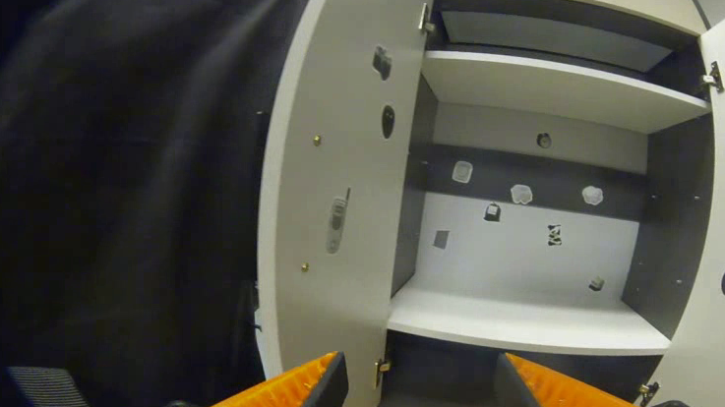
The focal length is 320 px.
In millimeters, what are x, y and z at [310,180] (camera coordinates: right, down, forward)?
(-34, -17, 201)

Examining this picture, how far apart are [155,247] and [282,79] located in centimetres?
53.3

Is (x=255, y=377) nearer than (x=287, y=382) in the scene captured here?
No

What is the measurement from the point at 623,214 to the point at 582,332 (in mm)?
326

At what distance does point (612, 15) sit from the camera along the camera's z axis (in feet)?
0.961

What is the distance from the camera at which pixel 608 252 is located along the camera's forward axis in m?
0.494

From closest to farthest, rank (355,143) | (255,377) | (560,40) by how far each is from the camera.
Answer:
(355,143) < (560,40) < (255,377)

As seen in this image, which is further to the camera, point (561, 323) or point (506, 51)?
point (506, 51)

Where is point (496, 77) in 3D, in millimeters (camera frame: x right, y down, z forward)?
(197, -229, 423)

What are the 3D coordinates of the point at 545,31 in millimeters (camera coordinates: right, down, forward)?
(330, -395, 452)

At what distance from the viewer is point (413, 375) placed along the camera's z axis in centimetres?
49.2

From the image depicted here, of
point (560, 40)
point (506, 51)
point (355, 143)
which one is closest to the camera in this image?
point (355, 143)

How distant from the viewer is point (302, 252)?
20.0 centimetres

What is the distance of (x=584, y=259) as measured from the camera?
0.517m

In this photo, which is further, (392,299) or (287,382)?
(392,299)

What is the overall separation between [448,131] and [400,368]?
0.549m

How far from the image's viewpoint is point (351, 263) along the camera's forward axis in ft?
0.906

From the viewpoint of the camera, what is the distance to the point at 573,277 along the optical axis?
52.7cm

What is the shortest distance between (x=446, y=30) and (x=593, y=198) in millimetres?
507

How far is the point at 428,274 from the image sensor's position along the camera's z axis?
0.656 m

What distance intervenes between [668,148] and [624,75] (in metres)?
0.240

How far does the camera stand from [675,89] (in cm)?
31.3

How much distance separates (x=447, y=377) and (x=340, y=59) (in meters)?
0.573
